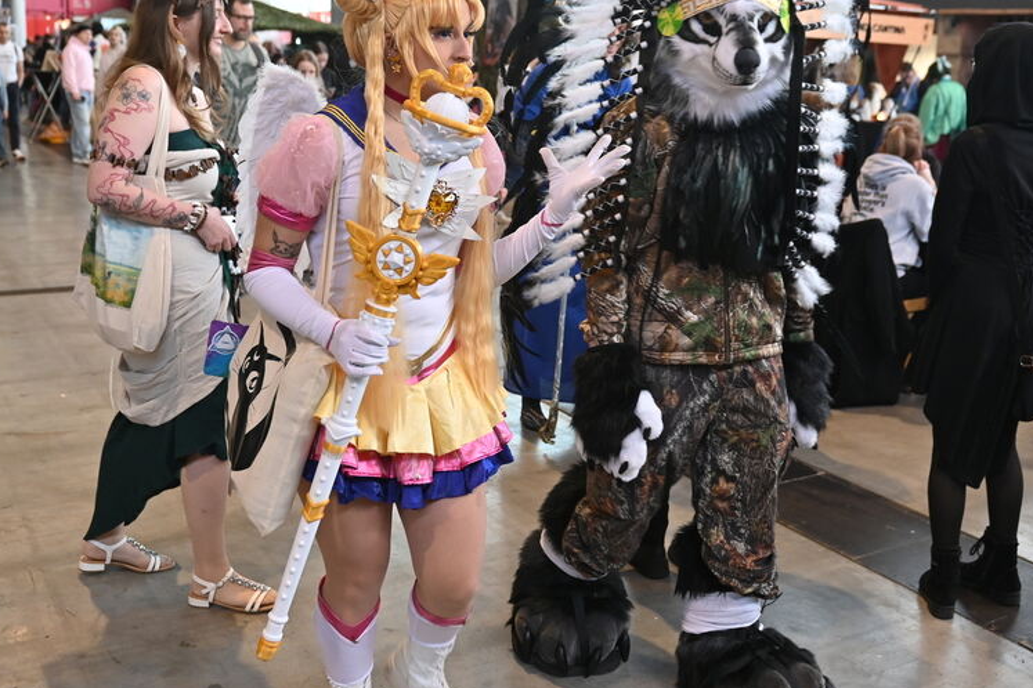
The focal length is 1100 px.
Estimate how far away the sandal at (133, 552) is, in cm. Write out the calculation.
Edges: (78, 562), (175, 564)
Physical size ≈ 30.2 cm
Size in pixels = sqrt((175 - 78)^2 + (564 - 562)^2) = 97 px
Distance from the camera = focal length * physical size / size in pixels = 1100 * 30.2 / 97 = 342.5 cm
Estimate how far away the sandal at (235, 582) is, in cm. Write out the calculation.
Edges: (190, 585), (275, 596)
Physical size ≈ 24.2 cm
Size in pixels = sqrt((275 - 190)^2 + (596 - 585)^2) = 86 px
Distance from the camera = focal length * physical size / size in pixels = 1100 * 24.2 / 86 = 309.5 cm
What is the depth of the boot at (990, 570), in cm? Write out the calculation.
Edges: (991, 534), (991, 603)
Physical size ≈ 21.1 cm
Size in pixels = 603 - 534 = 69 px
Distance from the camera = focal length * physical size / size in pixels = 1100 * 21.1 / 69 = 336.4 cm
